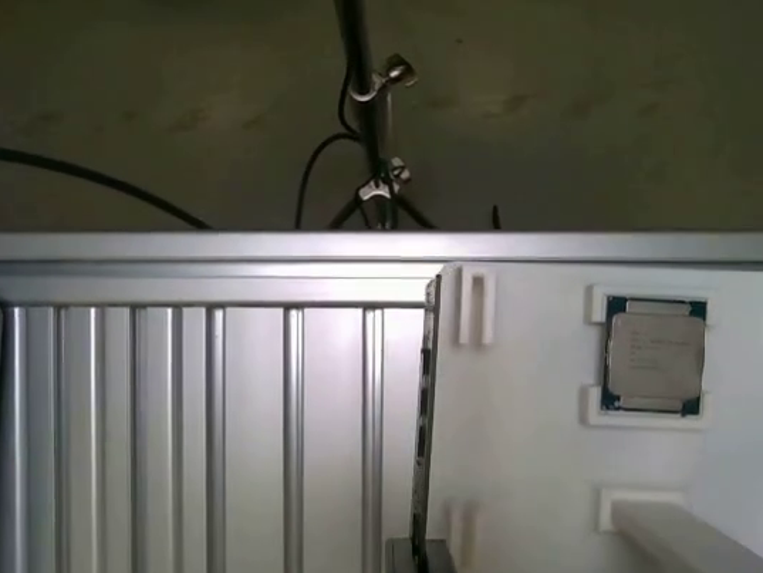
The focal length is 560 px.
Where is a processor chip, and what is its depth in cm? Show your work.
Position in the image: (654, 336)
Opposite edges: (650, 410), (657, 300)
Apparent span = sqrt((657 - 650)**2 + (410 - 300)**2) = 110 px
Real span ~ 5.0 cm
Distance from the camera = focal length * real span / apparent span = 560 * 5.0 / 110 = 25.5 cm
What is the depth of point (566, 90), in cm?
113.1
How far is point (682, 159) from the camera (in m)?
1.119
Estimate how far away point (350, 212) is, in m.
0.796
